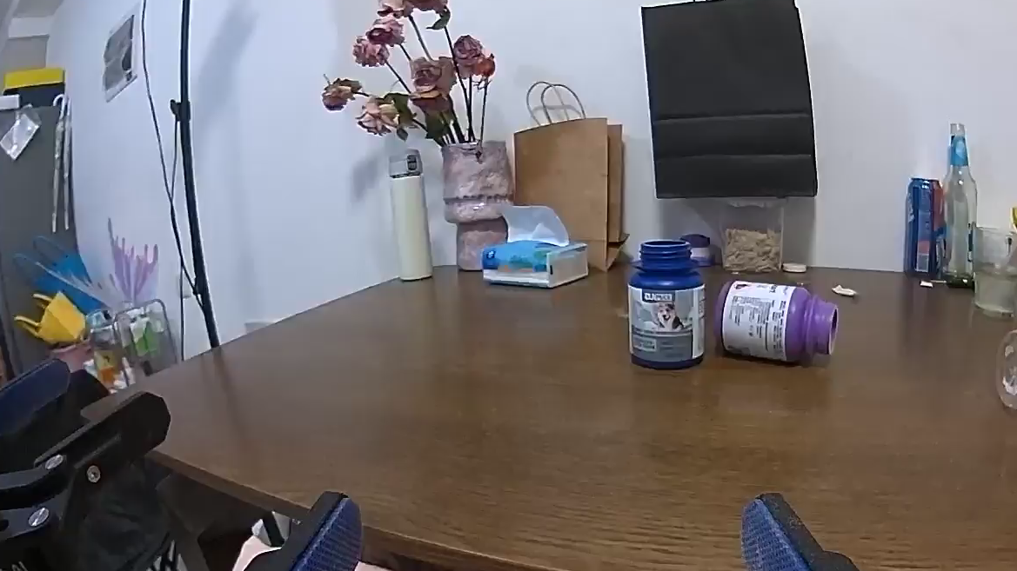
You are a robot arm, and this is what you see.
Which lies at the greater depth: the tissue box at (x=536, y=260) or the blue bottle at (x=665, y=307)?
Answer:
The tissue box
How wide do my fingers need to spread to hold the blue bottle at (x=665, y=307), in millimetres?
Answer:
Approx. 62 millimetres
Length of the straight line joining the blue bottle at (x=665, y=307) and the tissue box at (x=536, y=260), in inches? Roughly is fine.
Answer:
Approx. 15 inches
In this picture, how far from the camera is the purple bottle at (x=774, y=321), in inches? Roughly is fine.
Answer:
Approx. 16 inches
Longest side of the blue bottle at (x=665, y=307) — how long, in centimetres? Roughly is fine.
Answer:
Approx. 10 centimetres
